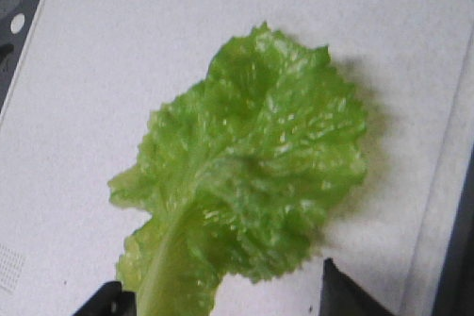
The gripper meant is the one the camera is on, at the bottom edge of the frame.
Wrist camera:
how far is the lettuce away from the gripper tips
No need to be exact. 8 centimeters.
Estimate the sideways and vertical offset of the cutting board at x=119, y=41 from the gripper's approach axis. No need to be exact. 6 centimeters to the left, then 5 centimeters up.
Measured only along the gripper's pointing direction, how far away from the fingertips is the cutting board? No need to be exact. 20 centimeters.
